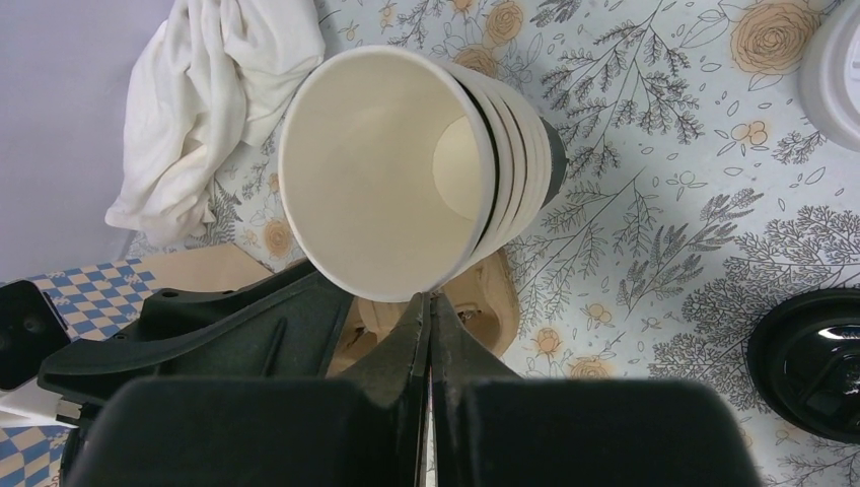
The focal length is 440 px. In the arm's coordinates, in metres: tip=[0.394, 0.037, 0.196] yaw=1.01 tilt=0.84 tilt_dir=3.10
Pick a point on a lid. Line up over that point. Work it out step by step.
Lid: pixel (804, 340)
Where the gripper would land: (565, 232)
Gap right in the image ≈ 0.139 m
Gap up in the image ≈ -0.050 m
Image right, in the arm's axes = (cos(yaw), sin(yaw)) = (cos(1.01), sin(1.01)) = (0.532, 0.847)
Image up, in the arm's axes = (-sin(yaw), cos(yaw)) = (-0.847, 0.532)
Move = gap right × image right + gap up × image up = 0.139 × (0.532, 0.847) + (-0.050) × (-0.847, 0.532) = (0.116, 0.091) m
Target = tip + move = (0.394, 0.037) + (0.116, 0.091) = (0.510, 0.128) m
Distance to move = √(0.116² + 0.091²) = 0.147 m
Lined up before moving (within 0.02 m)? 0.147 ≥ 0.02, so no
